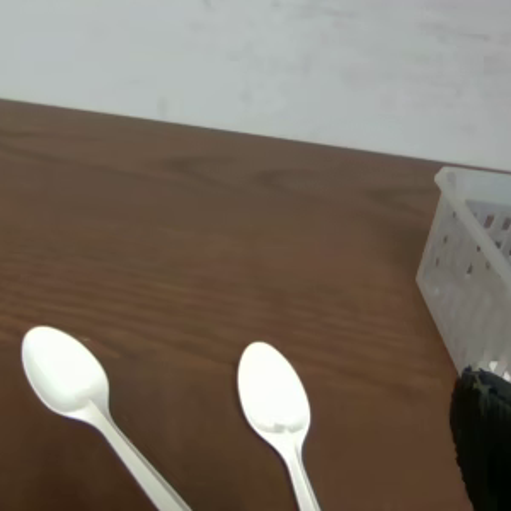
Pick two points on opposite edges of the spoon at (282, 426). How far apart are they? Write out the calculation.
Actual span ≈ 2.9 cm
Edge pixels: (258, 435), (309, 418)
Span in the image = sqrt((309 - 258)^2 + (435 - 418)^2) = 54 px
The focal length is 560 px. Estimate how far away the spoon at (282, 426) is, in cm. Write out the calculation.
Depth = focal length * actual span / span in the image = 560 * 2.9 / 54 = 30.1 cm
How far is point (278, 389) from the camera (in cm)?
30.1
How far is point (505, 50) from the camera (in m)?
0.544
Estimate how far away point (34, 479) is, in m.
0.255
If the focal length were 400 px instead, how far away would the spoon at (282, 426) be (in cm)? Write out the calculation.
Depth = focal length * actual span / span in the image = 400 * 2.9 / 54 = 21.5 cm
